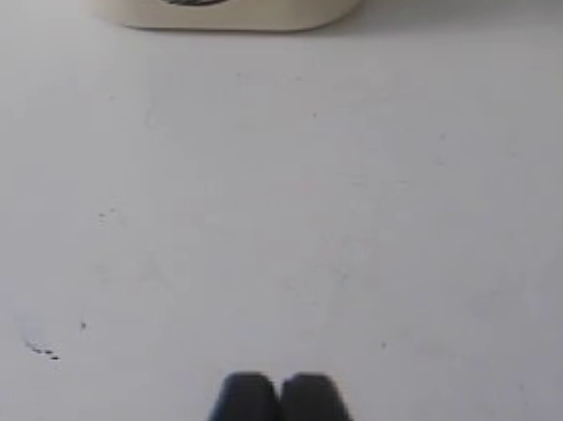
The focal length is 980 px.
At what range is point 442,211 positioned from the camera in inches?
15.22

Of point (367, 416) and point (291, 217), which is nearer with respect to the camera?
point (367, 416)

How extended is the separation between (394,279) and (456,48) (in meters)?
0.173

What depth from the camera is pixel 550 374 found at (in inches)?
12.67

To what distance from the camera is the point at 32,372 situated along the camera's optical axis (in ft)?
1.051

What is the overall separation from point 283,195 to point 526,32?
0.596 ft

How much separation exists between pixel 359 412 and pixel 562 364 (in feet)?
0.233

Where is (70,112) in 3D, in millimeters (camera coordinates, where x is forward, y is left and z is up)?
(441, 96, 45)

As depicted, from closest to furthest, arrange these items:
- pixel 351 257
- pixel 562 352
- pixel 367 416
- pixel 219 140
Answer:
pixel 367 416 → pixel 562 352 → pixel 351 257 → pixel 219 140

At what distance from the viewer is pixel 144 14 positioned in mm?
488

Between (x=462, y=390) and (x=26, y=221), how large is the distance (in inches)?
7.02

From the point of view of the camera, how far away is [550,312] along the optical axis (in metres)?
0.344

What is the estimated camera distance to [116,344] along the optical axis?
1.083ft

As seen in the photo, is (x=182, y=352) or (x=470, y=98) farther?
(x=470, y=98)

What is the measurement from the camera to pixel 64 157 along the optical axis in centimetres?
41.4

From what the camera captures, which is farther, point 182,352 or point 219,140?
point 219,140

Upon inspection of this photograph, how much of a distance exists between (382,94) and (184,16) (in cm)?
11.0

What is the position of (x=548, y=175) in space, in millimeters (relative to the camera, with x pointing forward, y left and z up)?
(405, -110, 14)

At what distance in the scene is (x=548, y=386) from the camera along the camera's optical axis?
0.318 meters

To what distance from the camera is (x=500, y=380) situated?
0.320 meters

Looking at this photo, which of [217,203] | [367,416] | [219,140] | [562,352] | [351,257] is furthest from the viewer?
[219,140]

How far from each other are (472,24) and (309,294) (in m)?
0.217

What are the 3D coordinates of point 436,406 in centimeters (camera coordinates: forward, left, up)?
(31.1, -4.9, -6.1)
